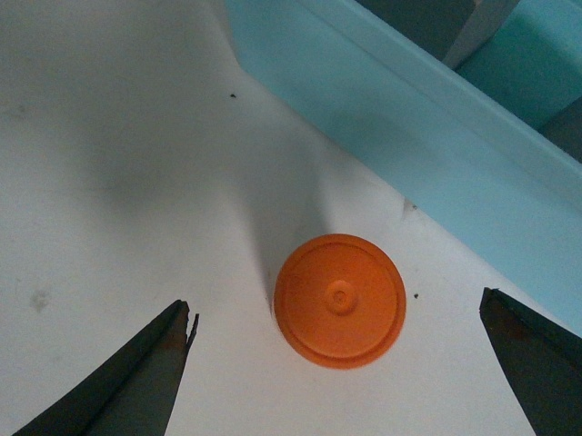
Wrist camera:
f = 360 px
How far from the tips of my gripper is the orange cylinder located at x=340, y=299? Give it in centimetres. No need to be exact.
Around 2 centimetres.

